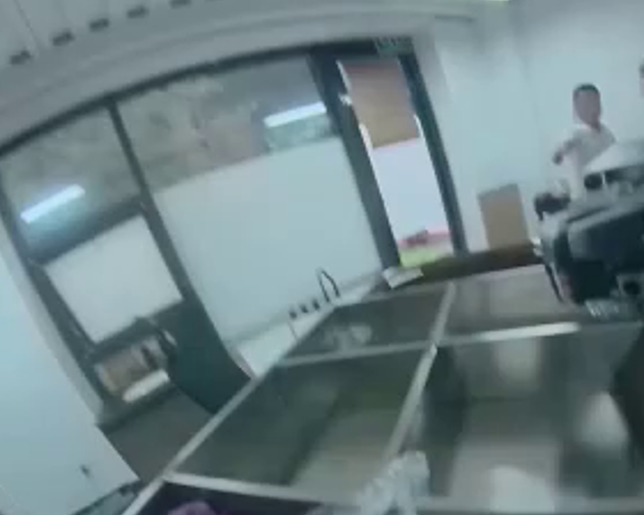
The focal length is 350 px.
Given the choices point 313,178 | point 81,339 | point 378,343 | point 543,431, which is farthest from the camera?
point 313,178

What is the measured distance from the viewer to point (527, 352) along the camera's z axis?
0.303 metres

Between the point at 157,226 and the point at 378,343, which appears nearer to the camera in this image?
the point at 378,343

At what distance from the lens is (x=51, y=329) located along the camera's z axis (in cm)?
191.3

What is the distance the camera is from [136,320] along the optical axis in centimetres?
225.9

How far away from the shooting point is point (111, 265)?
223.0 cm

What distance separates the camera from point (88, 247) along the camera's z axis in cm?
217.5

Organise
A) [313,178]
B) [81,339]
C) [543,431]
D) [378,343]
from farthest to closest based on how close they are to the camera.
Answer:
[313,178] → [81,339] → [378,343] → [543,431]

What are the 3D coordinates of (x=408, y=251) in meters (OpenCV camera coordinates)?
(0.716, -0.066, 2.940)

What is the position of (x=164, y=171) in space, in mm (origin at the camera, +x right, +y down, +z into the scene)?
(-1047, -616, 2392)

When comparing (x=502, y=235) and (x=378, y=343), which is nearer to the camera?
(x=378, y=343)

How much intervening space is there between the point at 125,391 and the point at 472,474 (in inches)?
91.84

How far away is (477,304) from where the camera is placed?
51.2 centimetres

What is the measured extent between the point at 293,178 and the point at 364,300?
7.178 feet

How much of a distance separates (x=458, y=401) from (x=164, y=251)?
7.747 feet

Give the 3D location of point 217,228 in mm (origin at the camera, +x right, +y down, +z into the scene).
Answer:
(-719, -215, 2489)

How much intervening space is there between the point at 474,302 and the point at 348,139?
2483 mm

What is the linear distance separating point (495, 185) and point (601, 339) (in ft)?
9.647

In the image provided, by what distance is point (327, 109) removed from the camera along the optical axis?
2.775 meters

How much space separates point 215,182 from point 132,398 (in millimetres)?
1506

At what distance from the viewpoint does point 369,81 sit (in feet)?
9.365

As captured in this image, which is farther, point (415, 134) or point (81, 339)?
point (415, 134)

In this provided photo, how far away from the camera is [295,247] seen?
2.660 m
